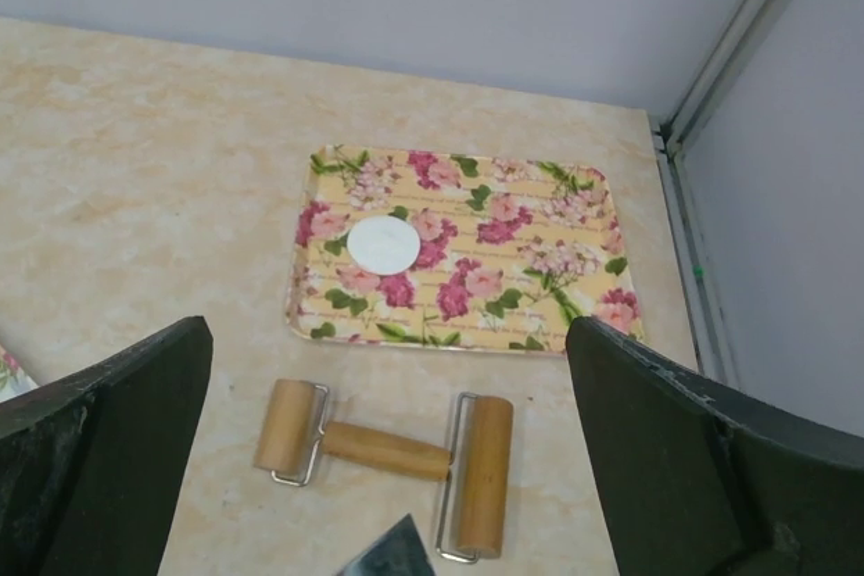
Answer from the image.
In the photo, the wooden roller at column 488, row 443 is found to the right of the gripper.
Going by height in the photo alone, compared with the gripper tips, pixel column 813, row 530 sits lower.
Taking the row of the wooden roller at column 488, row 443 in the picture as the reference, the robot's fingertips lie above it.
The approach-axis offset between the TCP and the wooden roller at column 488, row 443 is 3.4 inches.
